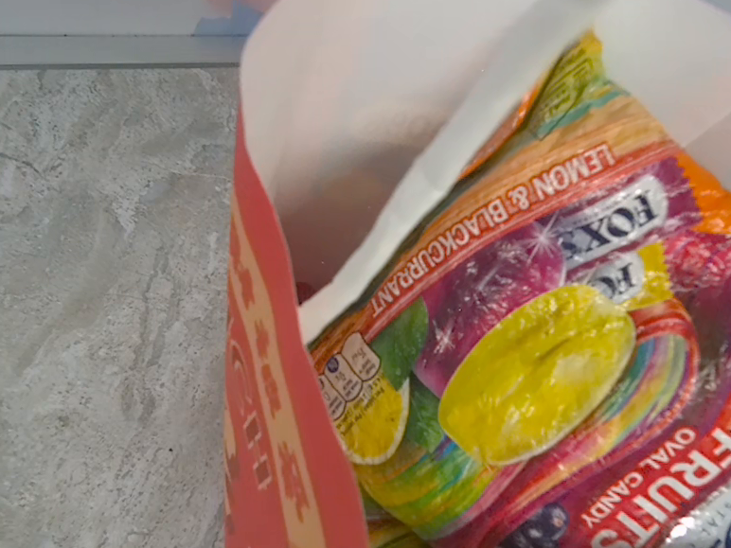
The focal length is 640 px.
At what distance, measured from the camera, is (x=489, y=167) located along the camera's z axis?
6.28 inches

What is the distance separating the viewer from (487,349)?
0.489ft

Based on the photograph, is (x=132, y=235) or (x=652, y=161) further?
(x=132, y=235)

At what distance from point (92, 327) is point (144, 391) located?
0.045 metres

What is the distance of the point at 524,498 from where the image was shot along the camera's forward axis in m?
0.140

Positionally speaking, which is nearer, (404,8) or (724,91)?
(404,8)

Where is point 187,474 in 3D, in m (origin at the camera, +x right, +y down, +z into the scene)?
(-0.094, 0.100, 0.335)

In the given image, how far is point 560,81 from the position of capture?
0.158 metres

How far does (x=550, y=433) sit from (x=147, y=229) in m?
0.300

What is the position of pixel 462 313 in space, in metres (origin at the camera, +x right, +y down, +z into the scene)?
(0.023, 0.009, 0.153)

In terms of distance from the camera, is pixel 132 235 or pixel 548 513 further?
pixel 132 235

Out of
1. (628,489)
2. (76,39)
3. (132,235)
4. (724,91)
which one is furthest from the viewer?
(76,39)

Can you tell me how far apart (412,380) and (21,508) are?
0.844 ft

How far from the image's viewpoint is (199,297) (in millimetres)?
371

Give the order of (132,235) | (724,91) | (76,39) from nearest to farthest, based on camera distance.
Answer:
(724,91) → (132,235) → (76,39)

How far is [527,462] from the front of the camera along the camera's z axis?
0.464 ft

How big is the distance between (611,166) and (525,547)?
3.31 inches

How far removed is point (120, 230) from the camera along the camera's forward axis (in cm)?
37.8

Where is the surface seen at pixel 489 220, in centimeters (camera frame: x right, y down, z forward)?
(3.0, -1.2, 15.4)

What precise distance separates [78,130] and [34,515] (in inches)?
8.34

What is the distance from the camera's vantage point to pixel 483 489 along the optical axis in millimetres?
143

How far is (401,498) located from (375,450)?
0.013m

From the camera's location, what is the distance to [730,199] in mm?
147
